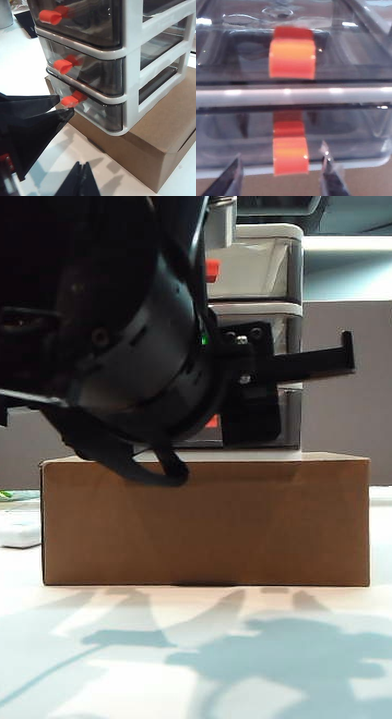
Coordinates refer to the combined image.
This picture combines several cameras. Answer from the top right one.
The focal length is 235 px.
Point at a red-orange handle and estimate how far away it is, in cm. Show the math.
Pixel: (289, 155)
Opposite edges: (287, 110), (291, 173)
Apparent span = sqrt((291 - 287)^2 + (173 - 110)^2) = 63 px
Actual span: about 3.0 cm
Distance from the camera = focal length * actual span / apparent span = 235 * 3.0 / 63 = 11.2 cm
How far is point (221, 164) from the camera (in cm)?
13.3
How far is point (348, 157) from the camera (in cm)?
14.1
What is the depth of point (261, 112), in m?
0.12
